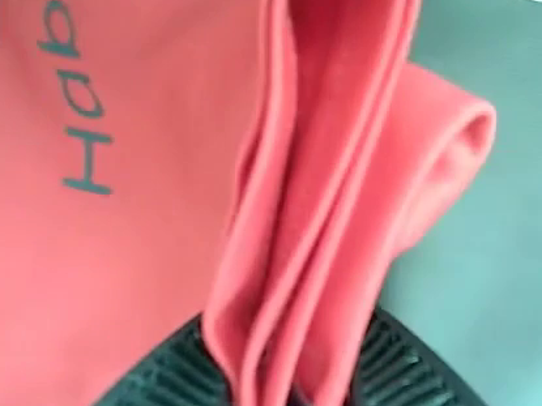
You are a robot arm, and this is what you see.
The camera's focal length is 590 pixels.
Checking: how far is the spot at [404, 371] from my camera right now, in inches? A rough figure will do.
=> Close to 4 inches.
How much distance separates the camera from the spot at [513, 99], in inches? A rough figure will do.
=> Close to 7 inches.
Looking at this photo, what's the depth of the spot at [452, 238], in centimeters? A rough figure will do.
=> I'd estimate 19 centimeters.
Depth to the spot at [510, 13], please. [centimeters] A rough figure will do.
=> 19 centimeters.
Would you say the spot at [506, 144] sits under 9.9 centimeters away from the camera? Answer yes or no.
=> no
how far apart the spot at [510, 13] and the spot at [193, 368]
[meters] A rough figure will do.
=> Close to 0.15 meters.
